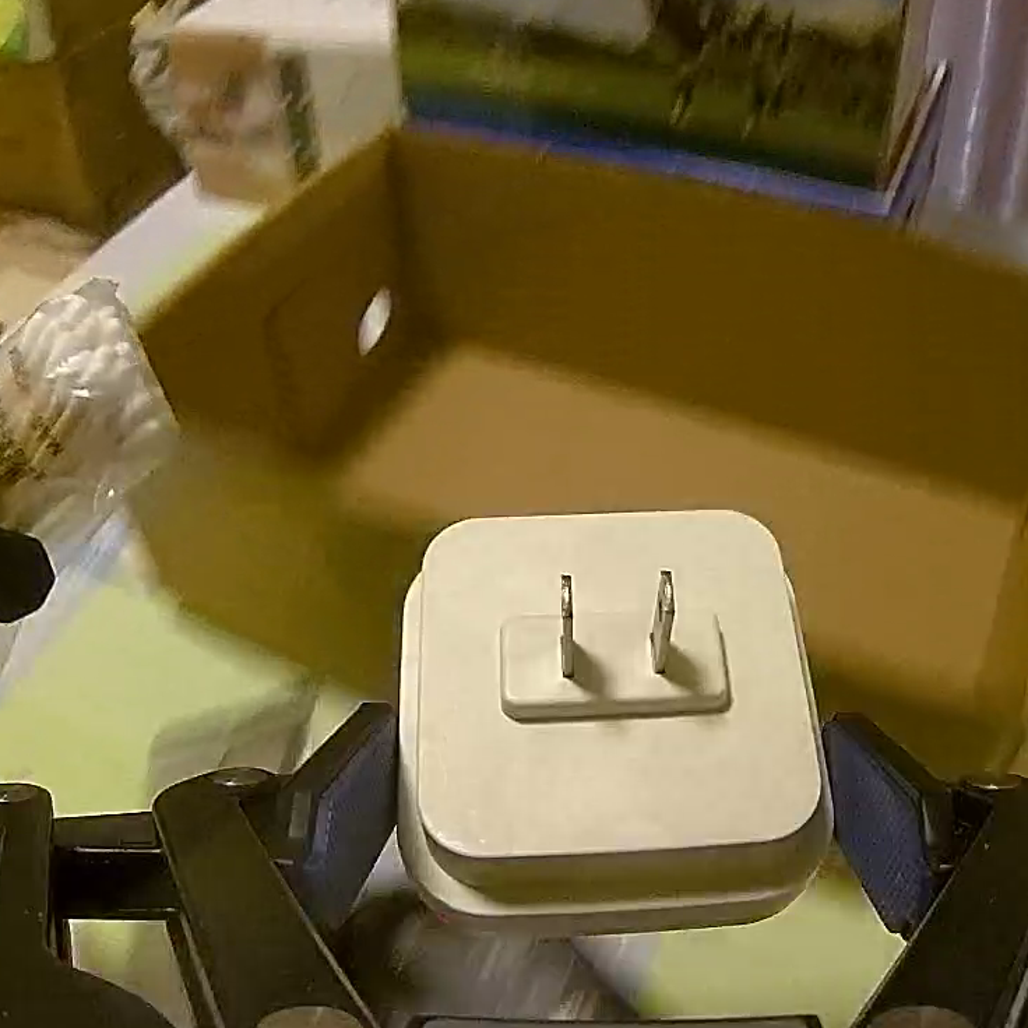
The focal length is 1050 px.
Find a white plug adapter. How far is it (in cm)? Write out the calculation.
Position in the image: (612, 760)
Edges: (399, 729), (815, 716)
Apparent span = √((815 − 399)² + (729 − 716)²) = 416 px
Actual span ≈ 4.9 cm
Distance from the camera = focal length × actual span / apparent span = 1050 × 4.9 / 416 = 12.4 cm
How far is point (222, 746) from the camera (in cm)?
39.6
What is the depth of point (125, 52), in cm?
118.6
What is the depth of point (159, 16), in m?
1.143
